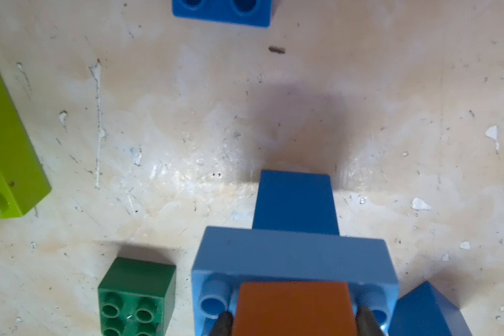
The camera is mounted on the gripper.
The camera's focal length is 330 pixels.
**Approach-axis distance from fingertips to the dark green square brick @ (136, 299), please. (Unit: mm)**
Around 46 millimeters

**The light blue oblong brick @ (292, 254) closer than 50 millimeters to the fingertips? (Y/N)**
Y

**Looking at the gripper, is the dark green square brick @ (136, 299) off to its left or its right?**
Left

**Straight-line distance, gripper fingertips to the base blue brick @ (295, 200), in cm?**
Around 4.9 centimeters

